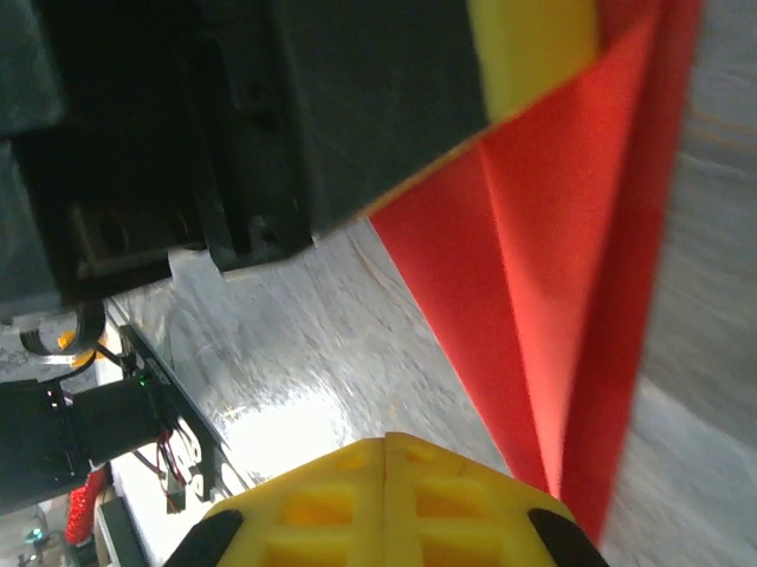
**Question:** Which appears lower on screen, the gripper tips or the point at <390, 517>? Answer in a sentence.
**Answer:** The point at <390, 517> is lower in the image.

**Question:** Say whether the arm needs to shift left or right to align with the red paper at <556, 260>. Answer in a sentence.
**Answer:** Horizontally, the red paper at <556, 260> is offset from the gripper to the right.

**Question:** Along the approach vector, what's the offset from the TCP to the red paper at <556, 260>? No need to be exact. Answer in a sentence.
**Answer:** The along-axis distance from the fingertips to the red paper at <556, 260> works out to 3 centimetres.

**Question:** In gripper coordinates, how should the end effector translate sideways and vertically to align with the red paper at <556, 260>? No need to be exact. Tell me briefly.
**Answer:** The gripper should go 4 centimetres right and 3 centimetres up.

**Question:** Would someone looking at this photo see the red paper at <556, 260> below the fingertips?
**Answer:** No.

